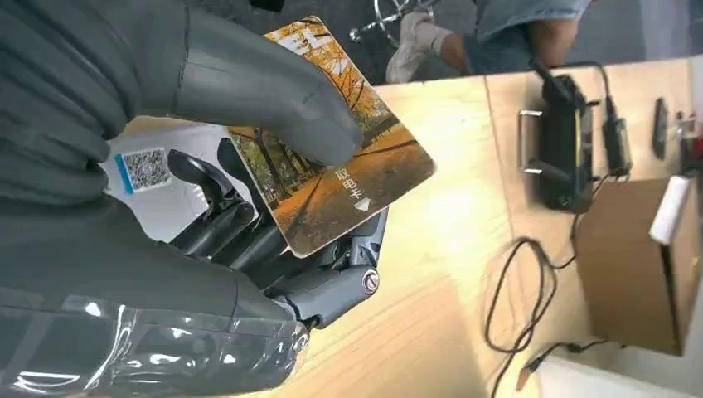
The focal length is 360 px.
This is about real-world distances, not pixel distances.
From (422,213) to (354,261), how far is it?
257 millimetres

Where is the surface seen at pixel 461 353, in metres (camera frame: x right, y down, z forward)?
(0.130, 0.182, 0.426)

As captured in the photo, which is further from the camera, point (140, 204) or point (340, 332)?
point (340, 332)

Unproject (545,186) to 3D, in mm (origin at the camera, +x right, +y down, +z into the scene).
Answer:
(277, -22, 509)

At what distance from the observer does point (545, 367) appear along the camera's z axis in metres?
0.517

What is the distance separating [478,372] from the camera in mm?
447

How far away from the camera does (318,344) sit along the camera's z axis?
29.8 centimetres

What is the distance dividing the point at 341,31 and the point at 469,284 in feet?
3.212

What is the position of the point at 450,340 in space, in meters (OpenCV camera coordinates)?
(0.114, 0.161, 0.413)

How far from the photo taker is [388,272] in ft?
1.145

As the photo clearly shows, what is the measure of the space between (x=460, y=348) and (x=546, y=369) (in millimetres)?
190

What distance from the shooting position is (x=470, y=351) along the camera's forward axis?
436 mm

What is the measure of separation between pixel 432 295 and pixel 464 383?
0.429ft

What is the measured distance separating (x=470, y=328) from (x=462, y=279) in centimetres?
6.6

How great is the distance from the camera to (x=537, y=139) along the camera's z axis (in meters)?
0.543

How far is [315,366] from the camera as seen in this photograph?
296mm

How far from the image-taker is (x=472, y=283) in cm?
44.1

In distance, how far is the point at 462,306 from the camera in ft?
1.405
